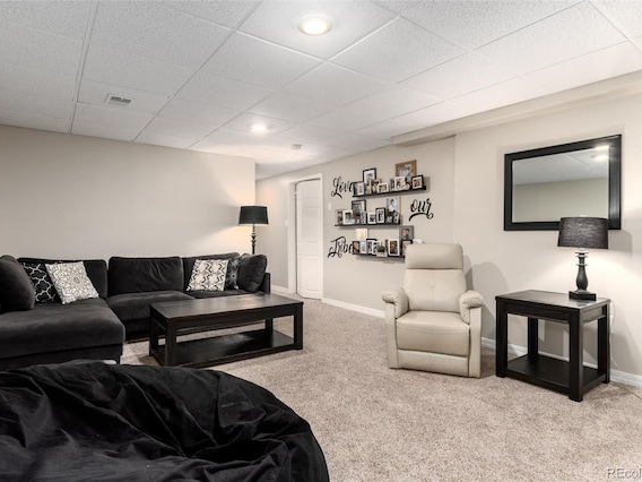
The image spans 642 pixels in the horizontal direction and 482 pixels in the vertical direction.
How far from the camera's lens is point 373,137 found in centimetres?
458

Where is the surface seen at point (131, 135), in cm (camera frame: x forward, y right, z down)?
(451, -225, -125)

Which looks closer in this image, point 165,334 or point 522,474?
point 522,474

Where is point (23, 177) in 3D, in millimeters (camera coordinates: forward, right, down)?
(4178, -3282, -704)

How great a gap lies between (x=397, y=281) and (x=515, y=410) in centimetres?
254

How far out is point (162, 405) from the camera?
1.38m

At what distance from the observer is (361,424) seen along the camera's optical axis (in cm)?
227

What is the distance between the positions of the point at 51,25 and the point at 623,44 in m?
3.39

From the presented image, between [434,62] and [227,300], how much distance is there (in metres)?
2.76

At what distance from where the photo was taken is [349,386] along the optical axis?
111 inches

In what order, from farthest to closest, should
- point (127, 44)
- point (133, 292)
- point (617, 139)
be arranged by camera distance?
point (133, 292)
point (617, 139)
point (127, 44)

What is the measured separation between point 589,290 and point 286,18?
308cm

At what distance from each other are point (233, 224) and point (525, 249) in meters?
3.87

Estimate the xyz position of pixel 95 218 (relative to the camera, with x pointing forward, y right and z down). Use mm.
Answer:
(4605, -2734, -268)

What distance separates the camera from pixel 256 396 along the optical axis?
5.01 ft

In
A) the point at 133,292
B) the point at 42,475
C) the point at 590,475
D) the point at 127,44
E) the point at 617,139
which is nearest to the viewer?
the point at 42,475

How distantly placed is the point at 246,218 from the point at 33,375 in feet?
13.8

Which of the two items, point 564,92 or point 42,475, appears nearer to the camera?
point 42,475

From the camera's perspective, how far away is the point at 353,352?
362 centimetres

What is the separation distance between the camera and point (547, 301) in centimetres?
289

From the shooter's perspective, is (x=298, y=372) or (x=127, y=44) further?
(x=298, y=372)

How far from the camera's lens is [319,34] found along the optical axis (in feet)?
7.30

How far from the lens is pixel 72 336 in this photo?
2.84 metres
